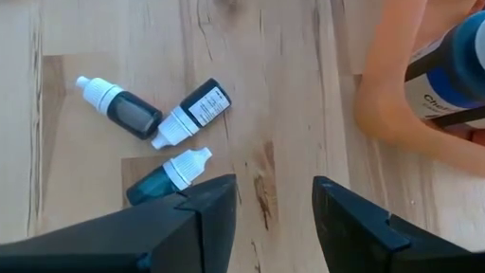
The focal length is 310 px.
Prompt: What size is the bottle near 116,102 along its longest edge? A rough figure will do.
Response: 2 inches end to end.

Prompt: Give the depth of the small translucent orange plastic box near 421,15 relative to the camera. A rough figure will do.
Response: Roughly 5 inches from the viewpoint.

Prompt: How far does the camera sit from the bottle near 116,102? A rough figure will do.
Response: Its depth is about 6 inches.

